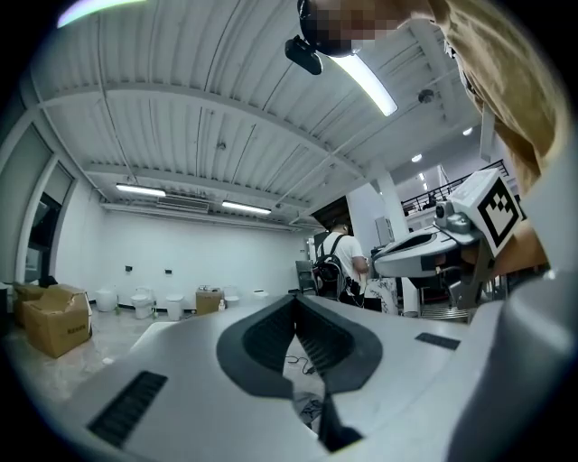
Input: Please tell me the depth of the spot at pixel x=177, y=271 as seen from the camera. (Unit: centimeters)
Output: 286.9 centimeters
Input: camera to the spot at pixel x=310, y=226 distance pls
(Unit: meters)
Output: 4.917 meters
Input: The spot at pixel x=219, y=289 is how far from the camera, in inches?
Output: 127.9 inches
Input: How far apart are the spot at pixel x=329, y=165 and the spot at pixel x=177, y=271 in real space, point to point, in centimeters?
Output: 439.2 centimeters
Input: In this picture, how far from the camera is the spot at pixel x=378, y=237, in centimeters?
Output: 331.7 centimeters
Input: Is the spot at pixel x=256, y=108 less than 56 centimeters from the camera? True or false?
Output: false
